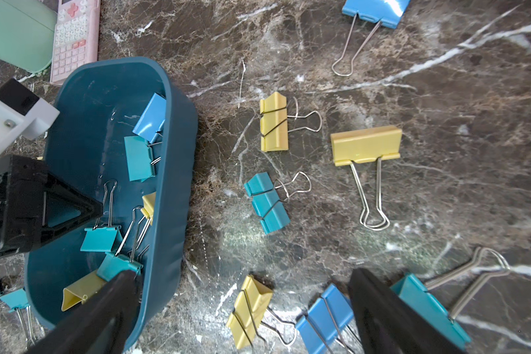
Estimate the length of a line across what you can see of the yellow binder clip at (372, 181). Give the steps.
Real size: about 8.2 cm
Opposite edges: (365, 129), (379, 230)
Size in the image = sqrt((379 - 365)^2 + (230 - 129)^2) = 102 px
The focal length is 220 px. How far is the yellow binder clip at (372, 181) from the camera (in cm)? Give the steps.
Distance = focal length * real size / size in the image = 220 * 8.2 / 102 = 17.7 cm
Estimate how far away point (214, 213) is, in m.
0.240
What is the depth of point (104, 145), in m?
0.295
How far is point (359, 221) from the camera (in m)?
0.195
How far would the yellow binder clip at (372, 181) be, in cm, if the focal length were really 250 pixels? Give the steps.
Distance = focal length * real size / size in the image = 250 * 8.2 / 102 = 20.1 cm
